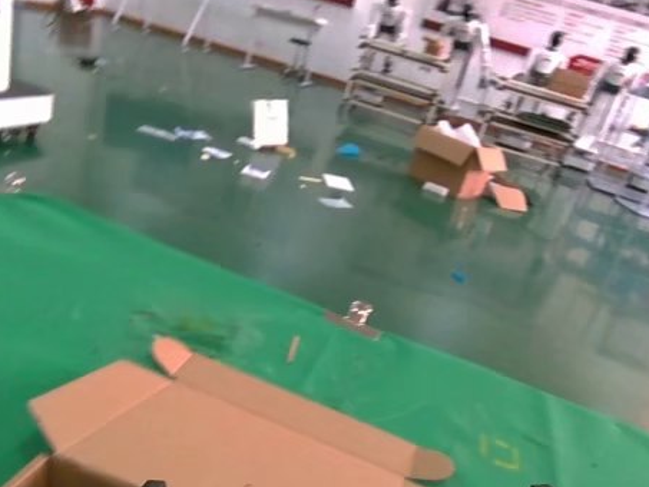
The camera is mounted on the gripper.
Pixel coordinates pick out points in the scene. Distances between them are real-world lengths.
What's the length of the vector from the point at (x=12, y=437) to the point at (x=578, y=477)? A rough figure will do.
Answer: About 0.5 m.
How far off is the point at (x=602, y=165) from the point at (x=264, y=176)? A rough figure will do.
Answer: About 4.5 m.
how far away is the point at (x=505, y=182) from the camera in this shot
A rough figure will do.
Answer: About 4.8 m.
